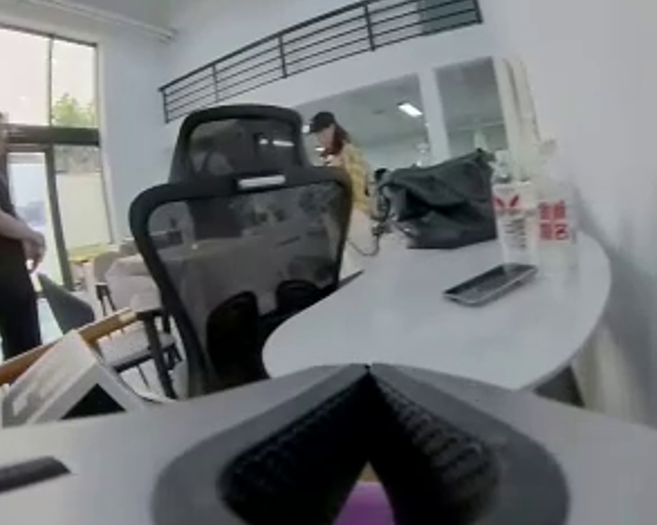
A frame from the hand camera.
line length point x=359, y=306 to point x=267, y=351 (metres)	0.178
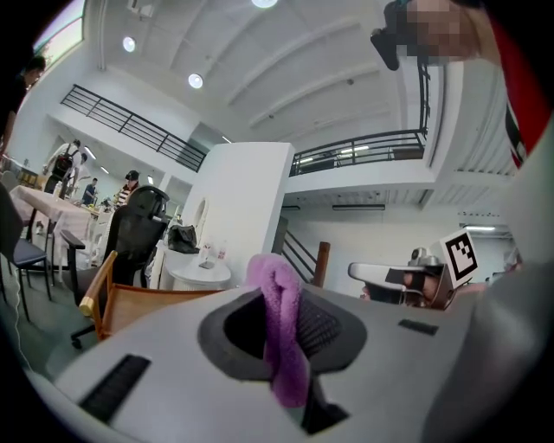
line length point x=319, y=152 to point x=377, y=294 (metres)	3.389
